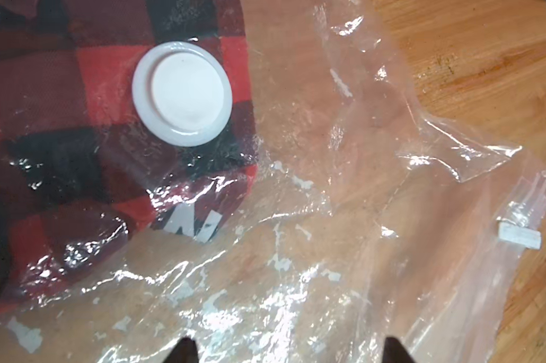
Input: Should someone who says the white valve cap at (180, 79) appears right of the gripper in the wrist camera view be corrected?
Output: Yes
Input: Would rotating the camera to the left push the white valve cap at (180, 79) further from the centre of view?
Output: No
